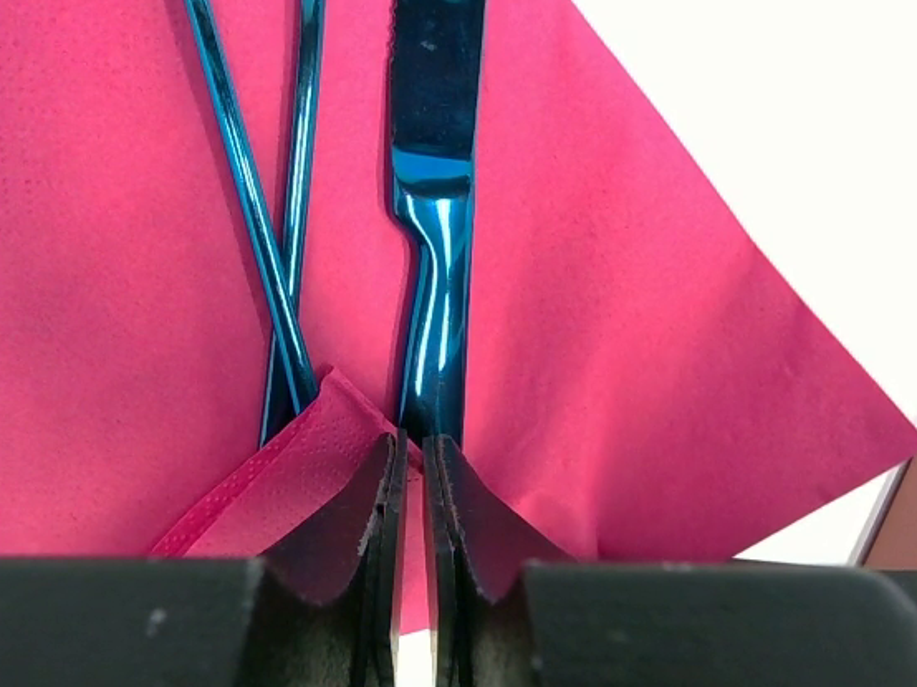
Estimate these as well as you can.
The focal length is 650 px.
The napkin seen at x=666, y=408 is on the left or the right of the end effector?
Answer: right
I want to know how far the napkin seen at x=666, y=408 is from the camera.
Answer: 17.4 cm
